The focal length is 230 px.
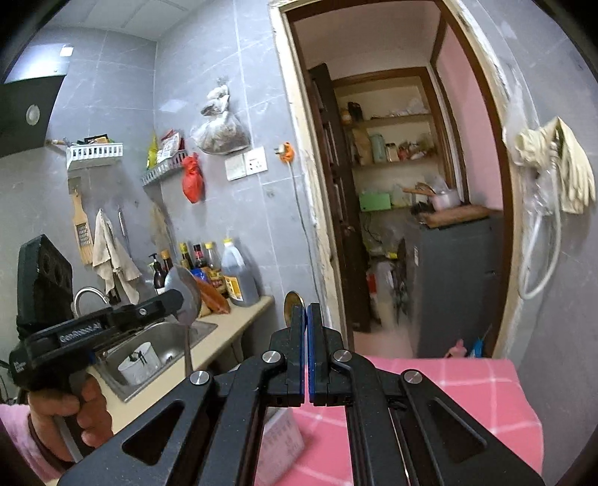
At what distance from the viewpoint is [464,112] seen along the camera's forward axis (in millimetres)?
992

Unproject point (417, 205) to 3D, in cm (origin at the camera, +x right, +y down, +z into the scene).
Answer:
(93.0, -37.6, 163.9)

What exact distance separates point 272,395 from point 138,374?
0.82 m

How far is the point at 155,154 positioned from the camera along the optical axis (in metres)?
0.81

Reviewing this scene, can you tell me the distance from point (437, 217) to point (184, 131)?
1289 millimetres

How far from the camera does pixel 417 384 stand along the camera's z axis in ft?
0.20

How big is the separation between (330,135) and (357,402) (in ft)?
5.19

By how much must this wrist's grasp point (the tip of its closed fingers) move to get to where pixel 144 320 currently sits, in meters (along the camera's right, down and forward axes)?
(-0.122, 0.017, 0.014)

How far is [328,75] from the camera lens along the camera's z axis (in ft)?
4.12

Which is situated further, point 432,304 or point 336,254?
point 432,304

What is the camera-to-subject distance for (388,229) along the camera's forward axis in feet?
6.19

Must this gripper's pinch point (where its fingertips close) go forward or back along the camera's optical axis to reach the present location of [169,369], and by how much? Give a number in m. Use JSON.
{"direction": "forward", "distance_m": 0.359}

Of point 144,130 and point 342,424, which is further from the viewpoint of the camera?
point 144,130

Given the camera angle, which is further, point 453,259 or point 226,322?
point 453,259

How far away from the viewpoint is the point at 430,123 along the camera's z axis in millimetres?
1517

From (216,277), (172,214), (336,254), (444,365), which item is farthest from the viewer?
(172,214)

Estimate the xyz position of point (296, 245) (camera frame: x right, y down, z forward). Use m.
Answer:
(-0.014, -0.022, 0.789)

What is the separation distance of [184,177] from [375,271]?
4.551 ft

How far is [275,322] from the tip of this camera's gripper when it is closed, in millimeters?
828

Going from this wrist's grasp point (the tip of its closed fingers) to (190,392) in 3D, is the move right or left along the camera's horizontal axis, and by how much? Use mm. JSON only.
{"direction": "left", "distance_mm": 36}

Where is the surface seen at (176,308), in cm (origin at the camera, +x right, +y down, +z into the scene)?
(-10.4, 4.7, 16.9)

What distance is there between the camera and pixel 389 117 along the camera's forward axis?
1.58 m

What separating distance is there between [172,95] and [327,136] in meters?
1.01

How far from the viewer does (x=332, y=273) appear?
786mm

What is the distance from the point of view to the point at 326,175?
2.518 ft

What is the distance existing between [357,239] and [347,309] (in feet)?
2.42

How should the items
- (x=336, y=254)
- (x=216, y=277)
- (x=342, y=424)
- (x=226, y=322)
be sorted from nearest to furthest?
(x=342, y=424)
(x=226, y=322)
(x=336, y=254)
(x=216, y=277)
